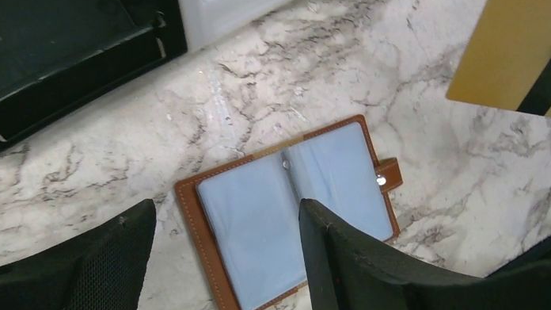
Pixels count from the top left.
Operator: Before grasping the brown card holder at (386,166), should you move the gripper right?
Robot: yes
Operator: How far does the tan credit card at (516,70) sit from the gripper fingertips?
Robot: 15.2 cm
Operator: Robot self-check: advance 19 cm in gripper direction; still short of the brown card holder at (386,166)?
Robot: no
